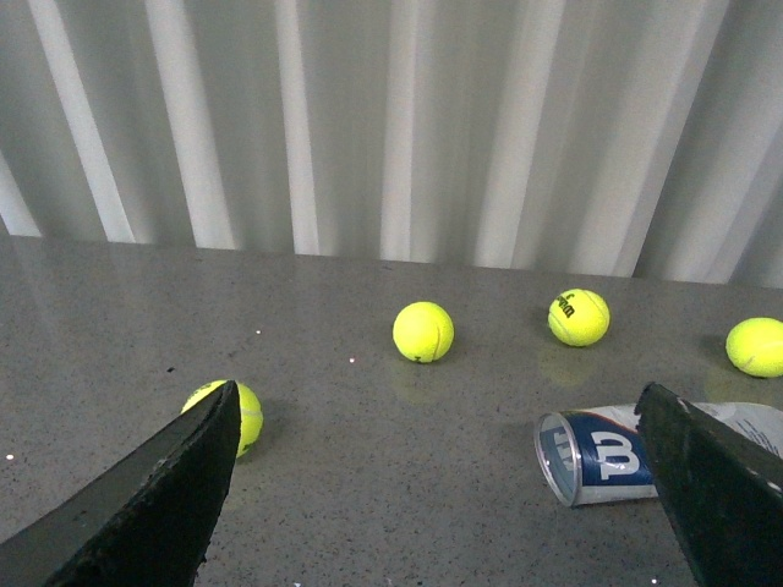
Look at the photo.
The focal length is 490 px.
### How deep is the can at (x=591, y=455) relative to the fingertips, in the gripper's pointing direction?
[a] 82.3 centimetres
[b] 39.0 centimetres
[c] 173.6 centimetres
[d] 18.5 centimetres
[d]

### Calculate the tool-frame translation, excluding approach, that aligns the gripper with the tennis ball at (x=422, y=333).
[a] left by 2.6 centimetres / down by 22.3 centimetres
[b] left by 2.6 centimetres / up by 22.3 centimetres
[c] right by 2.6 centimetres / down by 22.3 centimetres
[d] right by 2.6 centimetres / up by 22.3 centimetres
[c]

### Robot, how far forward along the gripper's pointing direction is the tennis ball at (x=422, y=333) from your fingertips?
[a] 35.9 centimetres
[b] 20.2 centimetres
[a]

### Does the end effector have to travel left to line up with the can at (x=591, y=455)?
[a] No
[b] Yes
[a]

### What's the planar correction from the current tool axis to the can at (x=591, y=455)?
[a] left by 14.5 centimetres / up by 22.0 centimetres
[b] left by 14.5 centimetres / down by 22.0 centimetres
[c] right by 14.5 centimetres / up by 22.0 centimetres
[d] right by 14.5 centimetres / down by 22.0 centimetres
[d]

